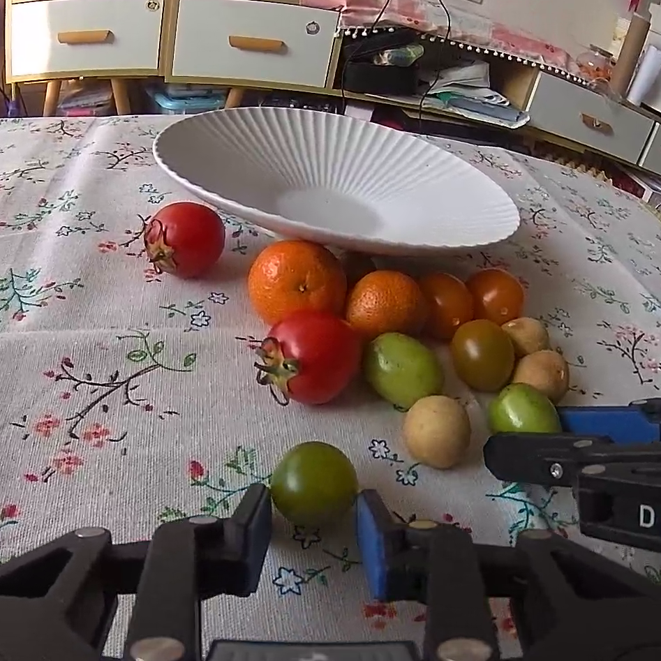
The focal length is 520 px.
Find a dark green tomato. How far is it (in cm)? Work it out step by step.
Position in the image: (313, 481)
Edge pixels: (297, 526), (331, 444)
Size in the image = sqrt((331 - 297)^2 + (526 - 444)^2) = 89 px
Physical size: about 2.8 cm
Distance = focal length * physical size / size in the image = 520 * 2.8 / 89 = 16.4 cm
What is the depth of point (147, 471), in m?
0.17
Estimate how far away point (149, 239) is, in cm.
22.9
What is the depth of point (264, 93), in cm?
112.2
